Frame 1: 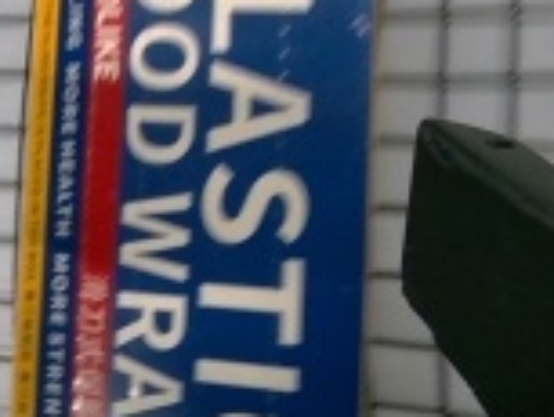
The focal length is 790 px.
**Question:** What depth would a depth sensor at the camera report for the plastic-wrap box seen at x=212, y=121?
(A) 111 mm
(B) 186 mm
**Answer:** (A)

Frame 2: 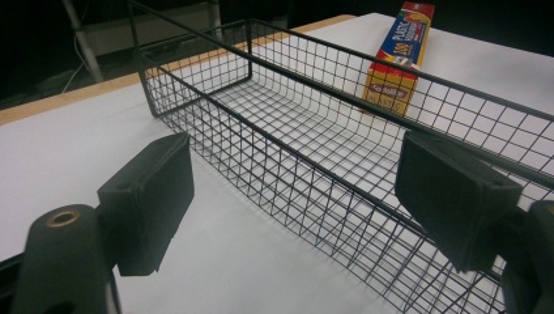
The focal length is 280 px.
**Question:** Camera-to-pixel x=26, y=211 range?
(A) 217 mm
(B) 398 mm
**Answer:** (A)

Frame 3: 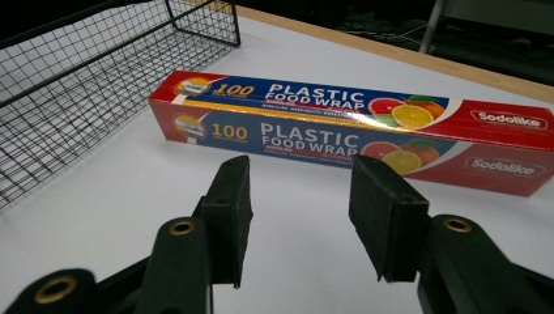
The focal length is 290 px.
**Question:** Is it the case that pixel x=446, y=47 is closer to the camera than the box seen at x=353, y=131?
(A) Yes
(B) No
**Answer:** (B)

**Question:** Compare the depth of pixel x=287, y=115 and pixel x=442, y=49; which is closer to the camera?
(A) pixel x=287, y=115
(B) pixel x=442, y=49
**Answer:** (A)

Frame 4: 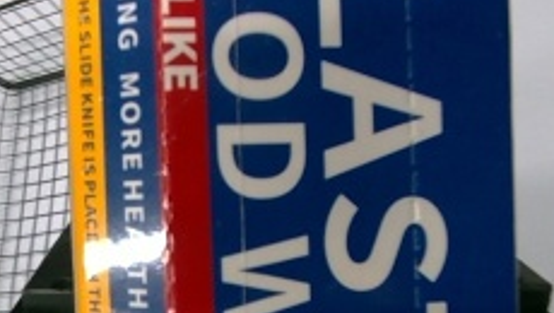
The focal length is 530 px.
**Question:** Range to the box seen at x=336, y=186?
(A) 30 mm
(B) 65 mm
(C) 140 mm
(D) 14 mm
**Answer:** (B)

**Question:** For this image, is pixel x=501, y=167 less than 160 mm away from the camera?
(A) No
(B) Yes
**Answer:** (B)

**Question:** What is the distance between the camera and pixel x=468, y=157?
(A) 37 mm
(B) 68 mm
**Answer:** (B)

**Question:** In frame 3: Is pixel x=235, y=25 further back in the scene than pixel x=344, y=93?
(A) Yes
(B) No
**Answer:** (A)

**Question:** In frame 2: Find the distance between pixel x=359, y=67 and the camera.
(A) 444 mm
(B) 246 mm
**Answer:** (A)

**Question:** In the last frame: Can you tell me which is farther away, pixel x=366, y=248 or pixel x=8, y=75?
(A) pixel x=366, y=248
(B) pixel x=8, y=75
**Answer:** (B)

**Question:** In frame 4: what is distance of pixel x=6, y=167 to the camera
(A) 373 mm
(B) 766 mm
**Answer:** (A)

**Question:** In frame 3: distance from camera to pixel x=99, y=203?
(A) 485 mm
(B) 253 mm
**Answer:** (B)

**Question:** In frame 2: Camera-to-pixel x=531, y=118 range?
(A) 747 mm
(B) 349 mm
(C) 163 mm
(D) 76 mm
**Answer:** (B)

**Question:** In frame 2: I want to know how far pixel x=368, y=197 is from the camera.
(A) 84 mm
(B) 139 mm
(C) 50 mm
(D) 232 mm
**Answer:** (B)

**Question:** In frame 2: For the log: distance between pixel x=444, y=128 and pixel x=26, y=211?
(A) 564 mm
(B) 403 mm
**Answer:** (B)

